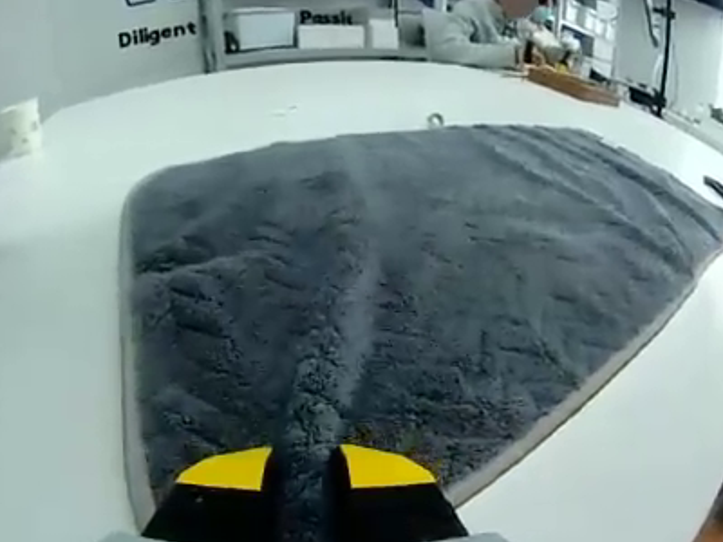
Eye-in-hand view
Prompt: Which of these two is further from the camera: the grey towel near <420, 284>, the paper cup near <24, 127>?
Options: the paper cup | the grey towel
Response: the paper cup

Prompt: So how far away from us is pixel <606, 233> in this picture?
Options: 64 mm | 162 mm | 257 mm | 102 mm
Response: 257 mm

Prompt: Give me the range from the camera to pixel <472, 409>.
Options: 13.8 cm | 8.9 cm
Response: 13.8 cm

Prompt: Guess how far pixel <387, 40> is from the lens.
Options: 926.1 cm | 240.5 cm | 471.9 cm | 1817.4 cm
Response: 240.5 cm

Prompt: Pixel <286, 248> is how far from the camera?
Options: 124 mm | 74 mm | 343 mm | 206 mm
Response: 206 mm

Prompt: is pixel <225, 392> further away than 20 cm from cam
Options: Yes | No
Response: No

